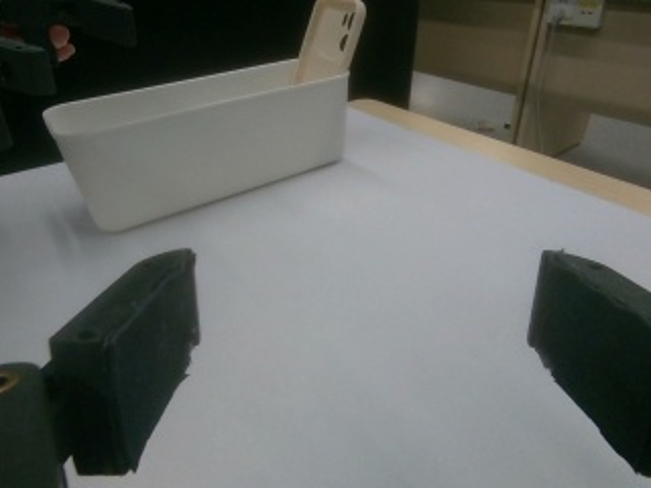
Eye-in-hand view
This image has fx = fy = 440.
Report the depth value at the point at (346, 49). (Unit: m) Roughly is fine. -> 0.44 meters
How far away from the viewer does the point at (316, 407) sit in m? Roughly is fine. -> 0.24 meters
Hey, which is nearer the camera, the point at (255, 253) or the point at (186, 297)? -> the point at (186, 297)
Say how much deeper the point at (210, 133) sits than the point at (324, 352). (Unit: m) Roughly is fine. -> 0.12 meters
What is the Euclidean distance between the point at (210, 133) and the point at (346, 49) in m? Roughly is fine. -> 0.17 meters
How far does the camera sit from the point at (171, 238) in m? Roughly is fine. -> 0.38 meters
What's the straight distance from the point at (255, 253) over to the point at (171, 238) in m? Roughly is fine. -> 0.08 meters
